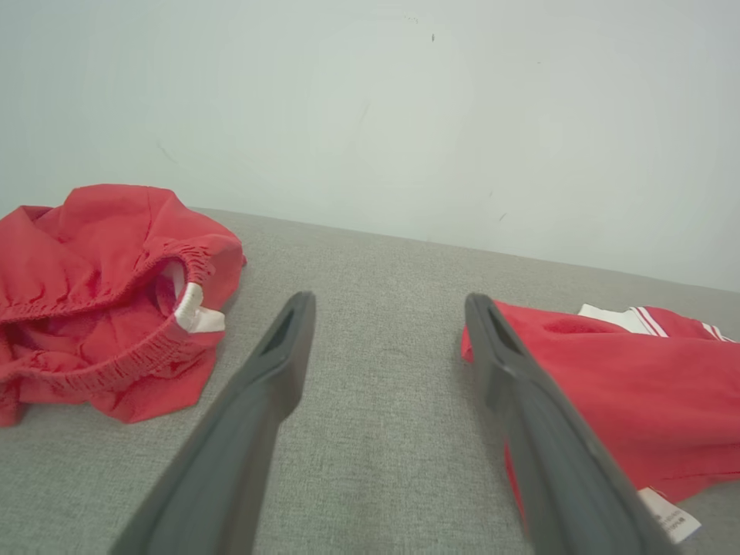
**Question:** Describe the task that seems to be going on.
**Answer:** The gripper seems to be handling or sorting red clothing on a grey surface.

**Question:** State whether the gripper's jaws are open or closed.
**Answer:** Open

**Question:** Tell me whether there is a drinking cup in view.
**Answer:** No, there isn't one.

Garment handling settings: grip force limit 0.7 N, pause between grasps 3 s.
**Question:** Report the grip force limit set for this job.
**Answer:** The grip force limit is 0.7 N.

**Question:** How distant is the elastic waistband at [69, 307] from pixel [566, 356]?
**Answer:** Approx. 306 mm

